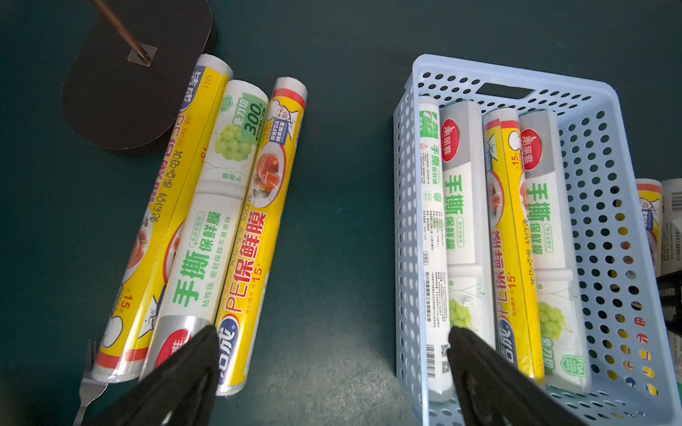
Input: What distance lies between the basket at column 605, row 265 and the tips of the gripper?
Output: I'd put it at 356 mm.
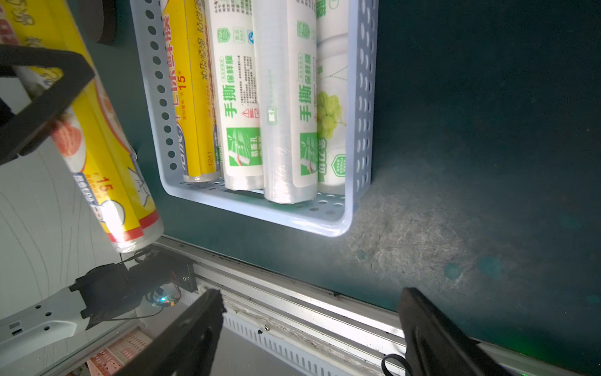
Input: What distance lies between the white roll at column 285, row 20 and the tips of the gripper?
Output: I'd put it at 162 mm.
